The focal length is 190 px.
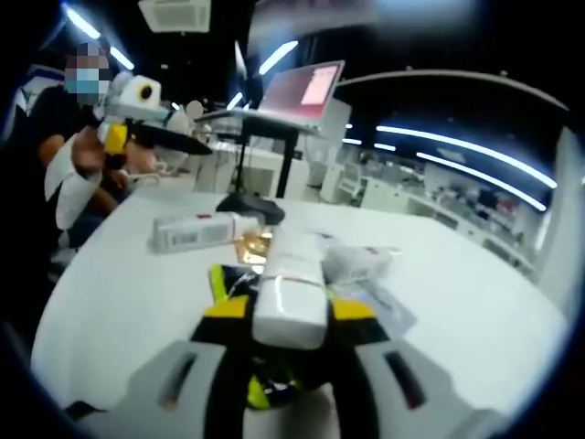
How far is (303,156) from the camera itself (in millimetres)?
4322

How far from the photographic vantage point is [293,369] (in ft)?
0.27

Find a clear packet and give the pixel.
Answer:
[356,262]

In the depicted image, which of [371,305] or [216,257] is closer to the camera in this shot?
[371,305]

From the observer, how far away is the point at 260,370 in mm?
77

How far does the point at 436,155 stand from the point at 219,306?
215.22 inches

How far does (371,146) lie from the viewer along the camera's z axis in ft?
15.23

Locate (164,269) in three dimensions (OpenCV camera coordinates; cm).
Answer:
(-10.7, 4.4, 13.3)

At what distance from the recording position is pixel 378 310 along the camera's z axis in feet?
0.47

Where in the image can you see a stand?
(288,153)

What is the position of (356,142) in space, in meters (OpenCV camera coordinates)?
(1.802, -2.061, 4.800)

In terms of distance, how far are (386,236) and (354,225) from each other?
71 millimetres

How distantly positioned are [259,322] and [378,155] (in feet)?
17.57

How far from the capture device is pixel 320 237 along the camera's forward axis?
268 millimetres

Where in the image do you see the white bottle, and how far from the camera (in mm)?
(196, 231), 165 mm

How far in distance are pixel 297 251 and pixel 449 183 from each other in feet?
17.71

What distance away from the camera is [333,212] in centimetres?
42.8

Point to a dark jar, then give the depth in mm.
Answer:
[252,205], 258 mm

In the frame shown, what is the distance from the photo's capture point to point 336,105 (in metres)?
4.07

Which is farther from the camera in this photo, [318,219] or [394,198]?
[394,198]
